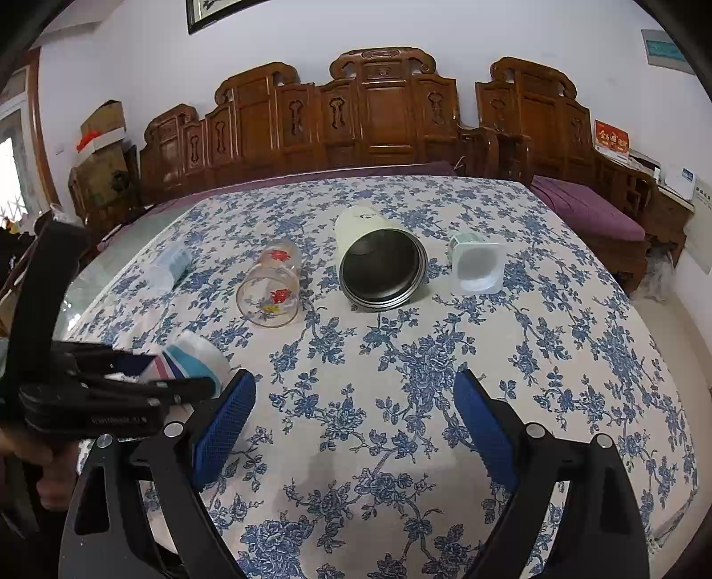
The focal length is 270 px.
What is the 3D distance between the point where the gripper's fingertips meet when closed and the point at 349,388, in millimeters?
103

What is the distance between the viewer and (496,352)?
0.232 m

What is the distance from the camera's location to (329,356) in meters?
0.253

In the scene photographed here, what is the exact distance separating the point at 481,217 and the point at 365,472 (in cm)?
45.6

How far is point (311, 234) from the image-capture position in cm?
45.2

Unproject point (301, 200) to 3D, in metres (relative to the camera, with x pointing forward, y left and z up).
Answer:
(0.600, 0.122, 0.231)

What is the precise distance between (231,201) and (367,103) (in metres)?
0.894

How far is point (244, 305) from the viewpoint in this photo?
0.321m

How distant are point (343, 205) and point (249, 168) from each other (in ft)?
3.665

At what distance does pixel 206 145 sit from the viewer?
130.0 centimetres

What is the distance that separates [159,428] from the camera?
0.340 ft

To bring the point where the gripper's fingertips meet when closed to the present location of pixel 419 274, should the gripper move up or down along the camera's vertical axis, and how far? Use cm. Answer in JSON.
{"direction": "up", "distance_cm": 6.4}

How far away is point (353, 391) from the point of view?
22.3cm

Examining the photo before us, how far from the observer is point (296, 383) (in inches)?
9.13

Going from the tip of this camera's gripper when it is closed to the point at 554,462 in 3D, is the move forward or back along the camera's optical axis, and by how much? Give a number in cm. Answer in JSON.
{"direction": "back", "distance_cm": 7.6}

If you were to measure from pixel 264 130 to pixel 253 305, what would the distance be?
1.348 metres

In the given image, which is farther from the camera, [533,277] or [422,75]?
[422,75]

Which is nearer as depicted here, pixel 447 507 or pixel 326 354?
pixel 447 507

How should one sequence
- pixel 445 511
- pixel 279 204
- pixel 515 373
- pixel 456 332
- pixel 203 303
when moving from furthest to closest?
pixel 279 204, pixel 203 303, pixel 456 332, pixel 515 373, pixel 445 511

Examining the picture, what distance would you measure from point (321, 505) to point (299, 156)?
4.773 ft

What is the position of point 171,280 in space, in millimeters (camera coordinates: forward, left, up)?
(370, 293, 31)

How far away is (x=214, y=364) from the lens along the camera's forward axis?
0.614 ft

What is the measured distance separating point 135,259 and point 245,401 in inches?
26.06

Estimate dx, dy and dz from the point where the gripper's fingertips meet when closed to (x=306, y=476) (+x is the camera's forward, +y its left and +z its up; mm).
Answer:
(39, 36, -91)

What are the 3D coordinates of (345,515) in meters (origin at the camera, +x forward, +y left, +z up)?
(0.143, 0.006, -0.145)

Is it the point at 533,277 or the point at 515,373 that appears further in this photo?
the point at 533,277

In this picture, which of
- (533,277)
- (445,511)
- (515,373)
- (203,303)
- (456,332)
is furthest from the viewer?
(203,303)
